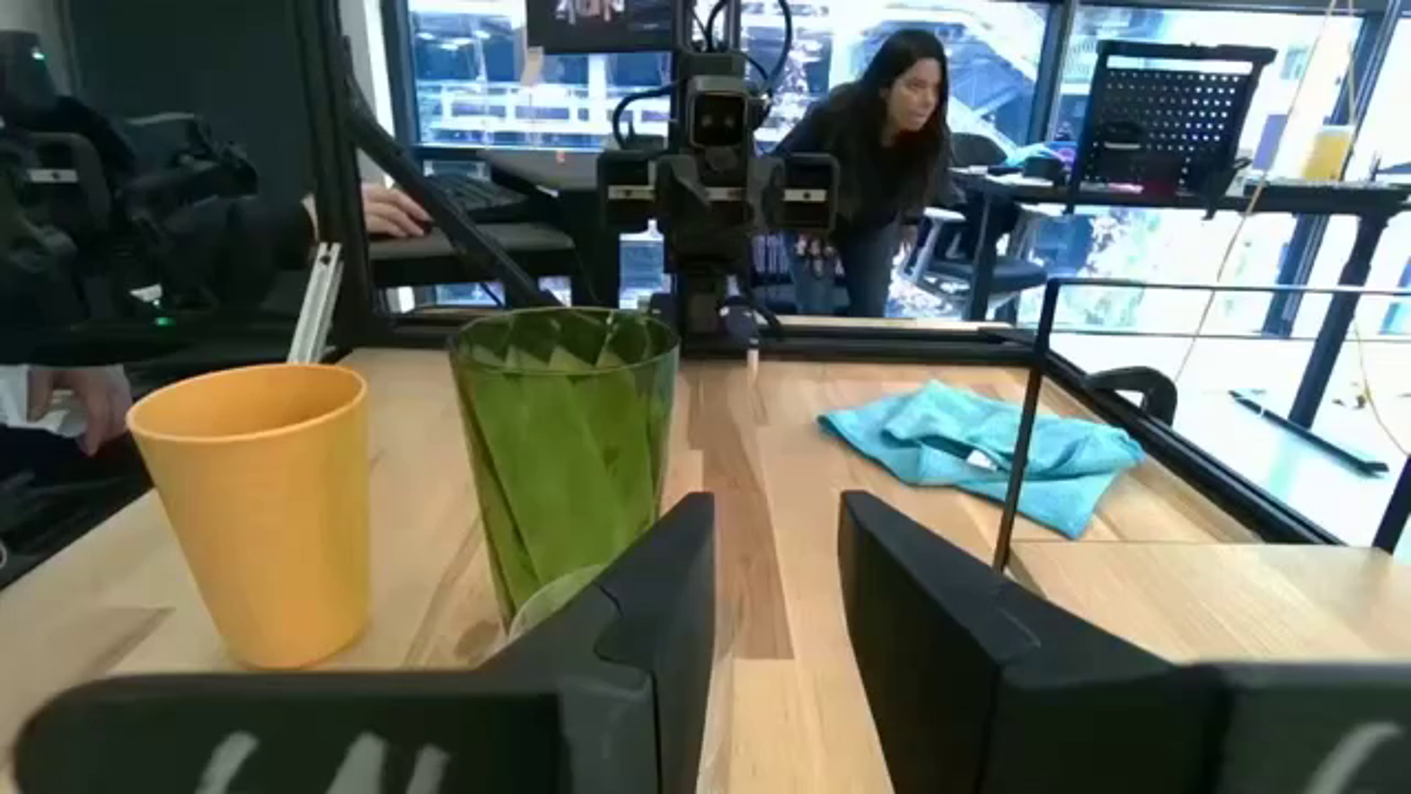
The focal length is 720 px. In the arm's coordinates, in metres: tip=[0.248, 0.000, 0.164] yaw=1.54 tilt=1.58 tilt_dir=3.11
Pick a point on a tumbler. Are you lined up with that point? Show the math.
Tumbler: at (569, 451)
Spot straight below the gripper: below the picture
Gap right in the picture ≈ -0.060 m
Gap up in the picture ≈ 0.141 m
Picture right, in the arm's axes = (cos(yaw), sin(yaw)) = (cos(1.54), sin(1.54)) = (0.031, 1.000)
Picture up, in the arm's axes = (-sin(yaw), cos(yaw)) = (-1.000, 0.031)
Move = gap right × picture right + gap up × picture up = -0.060 × (0.031, 1.000) + 0.141 × (-1.000, 0.031) = (-0.143, -0.056) m
New position = tip + move = (0.248, 0.000) + (-0.143, -0.056) = (0.105, -0.056) m
Distance to move = √((-0.143)² + (-0.056)²) = 0.154 m
Lined up (within 0.02 m)? 0.154 ≥ 0.02, so no
